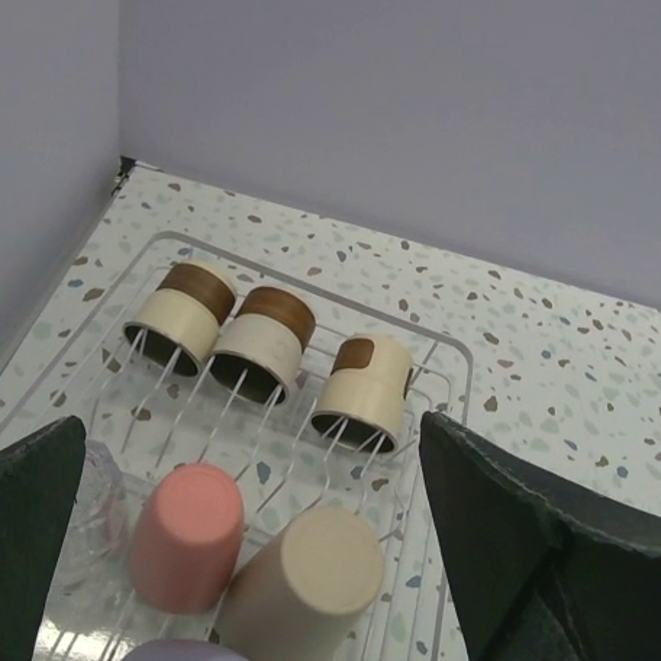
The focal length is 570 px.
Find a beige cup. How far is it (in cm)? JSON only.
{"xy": [296, 600], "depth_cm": 29.6}
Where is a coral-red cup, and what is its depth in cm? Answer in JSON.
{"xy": [190, 525], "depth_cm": 32.5}
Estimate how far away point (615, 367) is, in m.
0.694
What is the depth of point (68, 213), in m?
0.664
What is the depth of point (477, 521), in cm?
10.5
